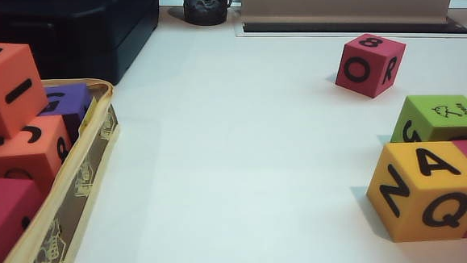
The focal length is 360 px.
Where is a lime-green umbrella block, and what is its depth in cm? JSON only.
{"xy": [428, 117], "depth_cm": 29.6}
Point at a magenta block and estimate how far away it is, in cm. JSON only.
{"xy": [371, 56], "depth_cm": 40.3}
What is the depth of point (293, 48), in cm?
53.8
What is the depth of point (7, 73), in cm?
25.1
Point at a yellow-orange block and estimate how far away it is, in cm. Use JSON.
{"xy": [417, 188], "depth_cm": 23.0}
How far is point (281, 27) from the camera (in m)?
0.61
